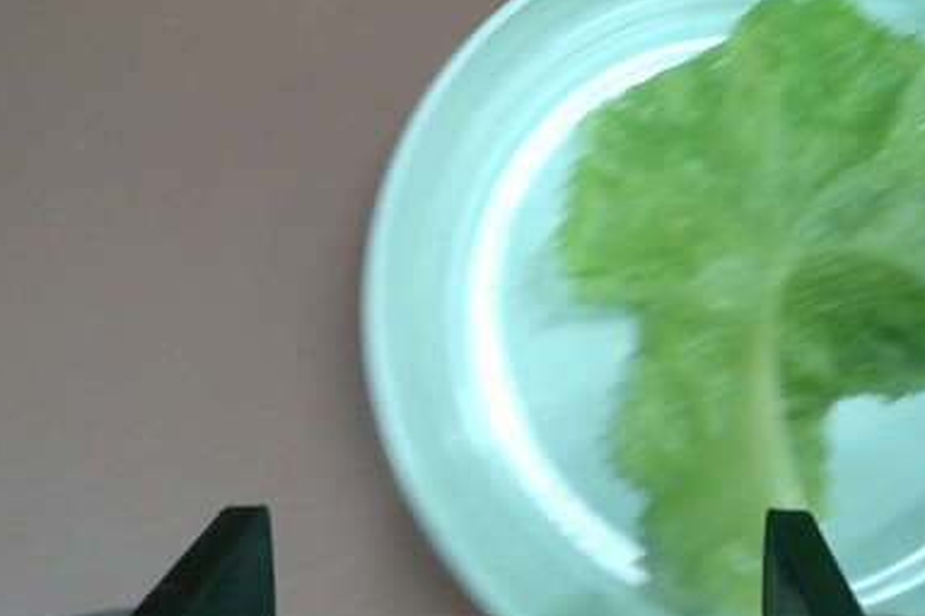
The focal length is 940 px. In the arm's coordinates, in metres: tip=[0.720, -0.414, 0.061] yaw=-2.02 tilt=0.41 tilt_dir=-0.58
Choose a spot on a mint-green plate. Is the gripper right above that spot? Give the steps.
Mint-green plate: at (450, 353)
Spot straight below the gripper: (518, 563)
Offset right in the picture ≈ -0.016 m
Offset up in the picture ≈ 0.048 m
Picture right, in the arm's axes = (cos(yaw), sin(yaw)) = (cos(-2.02), sin(-2.02)) = (-0.434, -0.901)
Picture up, in the arm's axes = (-sin(yaw), cos(yaw)) = (0.901, -0.434)
Move = offset right × picture right + offset up × picture up = -0.016 × (-0.434, -0.901) + 0.048 × (0.901, -0.434) = (0.050, -0.006) m
Target = tip + move = (0.720, -0.414) + (0.050, -0.006) = (0.770, -0.420) m
Distance to move = √(0.050² + (-0.006)²) = 0.050 m
Lined up (within 0.02 m)? 0.050 ≥ 0.02, so no
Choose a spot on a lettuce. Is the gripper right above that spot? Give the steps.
Lettuce: at (836, 254)
Spot straight below the gripper: (518, 563)
Offset right in the picture ≈ 0.076 m
Offset up in the picture ≈ 0.069 m
Picture right, in the arm's axes = (cos(yaw), sin(yaw)) = (cos(-2.02), sin(-2.02)) = (-0.434, -0.901)
Picture up, in the arm's axes = (-sin(yaw), cos(yaw)) = (0.901, -0.434)
Move = offset right × picture right + offset up × picture up = 0.076 × (-0.434, -0.901) + 0.069 × (0.901, -0.434) = (0.029, -0.098) m
Target = tip + move = (0.720, -0.414) + (0.029, -0.098) = (0.749, -0.512) m
Distance to move = √(0.029² + (-0.098)²) = 0.102 m
Lined up (within 0.02 m)? 0.102 ≥ 0.02, so no
